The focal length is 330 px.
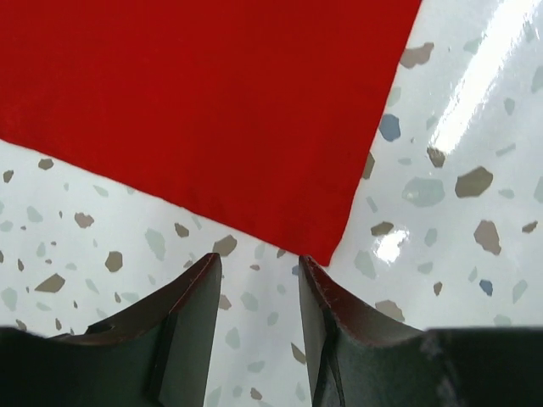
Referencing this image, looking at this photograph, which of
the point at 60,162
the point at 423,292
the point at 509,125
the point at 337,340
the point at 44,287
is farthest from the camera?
the point at 44,287

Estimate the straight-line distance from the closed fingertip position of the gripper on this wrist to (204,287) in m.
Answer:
0.04

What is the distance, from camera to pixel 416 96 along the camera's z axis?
7.34 inches

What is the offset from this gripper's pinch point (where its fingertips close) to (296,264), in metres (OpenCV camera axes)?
(0.021, 0.014, 0.074)

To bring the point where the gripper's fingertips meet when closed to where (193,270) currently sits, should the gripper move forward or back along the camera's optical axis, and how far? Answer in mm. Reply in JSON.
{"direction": "back", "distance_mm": 28}

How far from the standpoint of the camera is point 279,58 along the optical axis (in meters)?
0.20

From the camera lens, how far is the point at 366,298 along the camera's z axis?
217 mm

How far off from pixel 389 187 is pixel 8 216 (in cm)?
29.2

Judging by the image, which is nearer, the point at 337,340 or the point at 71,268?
the point at 337,340

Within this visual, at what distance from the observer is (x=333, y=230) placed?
21.2 centimetres

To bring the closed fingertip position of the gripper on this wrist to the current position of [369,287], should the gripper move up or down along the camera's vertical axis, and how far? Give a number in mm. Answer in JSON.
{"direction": "down", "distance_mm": 29}

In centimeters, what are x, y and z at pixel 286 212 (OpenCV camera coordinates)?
(0.6, 0.4, 21.5)

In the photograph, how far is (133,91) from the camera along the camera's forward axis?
21.9 cm

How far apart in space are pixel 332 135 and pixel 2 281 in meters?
0.30

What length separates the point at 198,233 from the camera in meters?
0.23

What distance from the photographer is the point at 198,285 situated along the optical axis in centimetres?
10.3

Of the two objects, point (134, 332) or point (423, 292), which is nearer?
point (134, 332)

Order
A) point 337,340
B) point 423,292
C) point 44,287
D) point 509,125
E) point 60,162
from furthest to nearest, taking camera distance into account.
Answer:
1. point 44,287
2. point 60,162
3. point 423,292
4. point 509,125
5. point 337,340

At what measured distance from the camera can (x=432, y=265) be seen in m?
0.20

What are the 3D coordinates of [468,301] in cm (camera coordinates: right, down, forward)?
(11.9, 5.9, 20.4)

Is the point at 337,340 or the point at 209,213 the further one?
the point at 209,213

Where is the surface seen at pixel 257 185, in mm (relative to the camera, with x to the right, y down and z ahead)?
(-13, -14, 216)

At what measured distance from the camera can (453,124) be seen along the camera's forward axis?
0.19 metres

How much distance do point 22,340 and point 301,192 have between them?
0.18m

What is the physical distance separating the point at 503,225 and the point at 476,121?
0.204 feet

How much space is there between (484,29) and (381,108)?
0.211 ft

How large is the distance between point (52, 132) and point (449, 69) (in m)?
0.27
